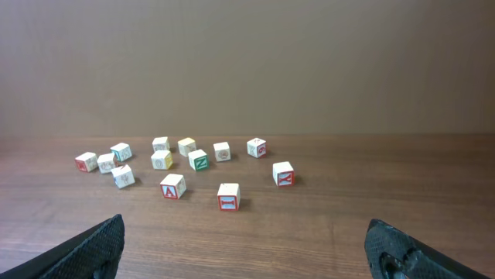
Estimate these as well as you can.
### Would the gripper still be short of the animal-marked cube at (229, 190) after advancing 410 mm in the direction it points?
no

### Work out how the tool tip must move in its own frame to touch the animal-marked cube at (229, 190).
left 0.026 m, down 0.159 m, forward 0.245 m

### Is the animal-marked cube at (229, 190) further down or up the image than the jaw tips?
up

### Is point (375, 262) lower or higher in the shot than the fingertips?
lower

